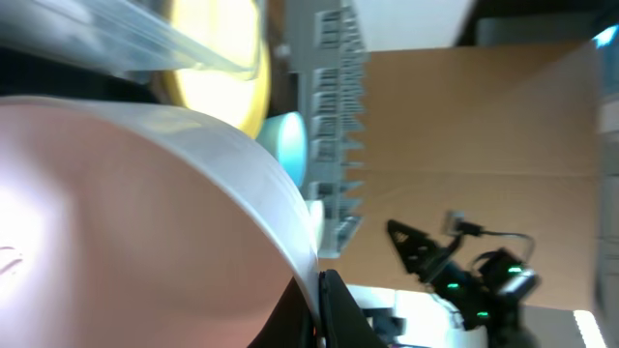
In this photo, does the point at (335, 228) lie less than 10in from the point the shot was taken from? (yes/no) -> no
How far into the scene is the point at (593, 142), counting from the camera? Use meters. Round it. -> 0.96m
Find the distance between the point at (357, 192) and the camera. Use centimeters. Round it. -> 102cm
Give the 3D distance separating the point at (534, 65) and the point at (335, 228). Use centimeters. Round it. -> 92cm
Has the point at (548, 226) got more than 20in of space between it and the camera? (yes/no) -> yes
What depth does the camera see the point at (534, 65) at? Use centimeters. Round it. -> 99cm
